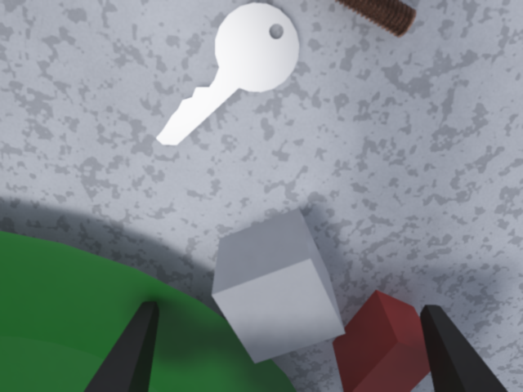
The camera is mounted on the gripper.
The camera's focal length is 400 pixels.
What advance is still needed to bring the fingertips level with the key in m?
0.037 m.
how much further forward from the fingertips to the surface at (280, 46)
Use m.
0.039 m.
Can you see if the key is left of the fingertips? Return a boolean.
True
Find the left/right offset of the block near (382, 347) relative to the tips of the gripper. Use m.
Right: 0.031 m.
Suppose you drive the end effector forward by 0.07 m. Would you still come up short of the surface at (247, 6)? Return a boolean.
False
